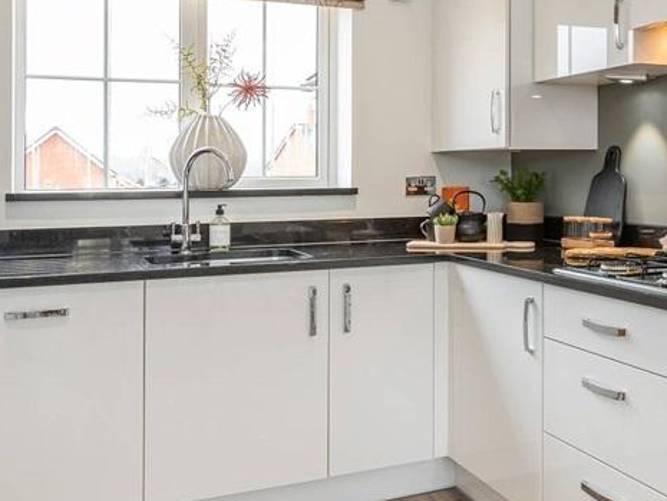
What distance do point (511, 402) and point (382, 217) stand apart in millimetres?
1264

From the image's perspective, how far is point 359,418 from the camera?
306 cm

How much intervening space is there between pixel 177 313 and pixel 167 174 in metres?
0.88

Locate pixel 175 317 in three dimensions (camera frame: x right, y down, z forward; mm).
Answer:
(-495, 210, 2820)

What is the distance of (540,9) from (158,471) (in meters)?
2.11

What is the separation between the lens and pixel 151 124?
3.49 metres

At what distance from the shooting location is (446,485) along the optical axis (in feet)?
10.8

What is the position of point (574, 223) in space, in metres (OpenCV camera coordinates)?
(0.94, -0.10, 3.16)

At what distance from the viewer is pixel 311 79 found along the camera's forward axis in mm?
3740

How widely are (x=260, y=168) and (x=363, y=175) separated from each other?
0.45m

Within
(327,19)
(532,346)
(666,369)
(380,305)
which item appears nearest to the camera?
(666,369)

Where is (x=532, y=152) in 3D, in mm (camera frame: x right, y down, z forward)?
(918, -447, 3734)

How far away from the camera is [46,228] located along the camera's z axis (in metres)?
3.31

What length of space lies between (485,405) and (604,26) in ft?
4.48

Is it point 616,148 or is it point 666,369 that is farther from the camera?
point 616,148

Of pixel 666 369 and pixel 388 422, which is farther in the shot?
pixel 388 422

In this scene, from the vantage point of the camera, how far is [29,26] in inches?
132

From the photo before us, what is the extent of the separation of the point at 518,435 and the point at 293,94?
1.81 metres

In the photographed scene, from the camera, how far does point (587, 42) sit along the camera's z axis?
2787 mm

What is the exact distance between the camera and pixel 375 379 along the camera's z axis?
307 centimetres

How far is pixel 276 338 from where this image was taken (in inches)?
116

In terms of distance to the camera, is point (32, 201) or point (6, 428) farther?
point (32, 201)

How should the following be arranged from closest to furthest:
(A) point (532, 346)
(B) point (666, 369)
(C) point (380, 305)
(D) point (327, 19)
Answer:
1. (B) point (666, 369)
2. (A) point (532, 346)
3. (C) point (380, 305)
4. (D) point (327, 19)
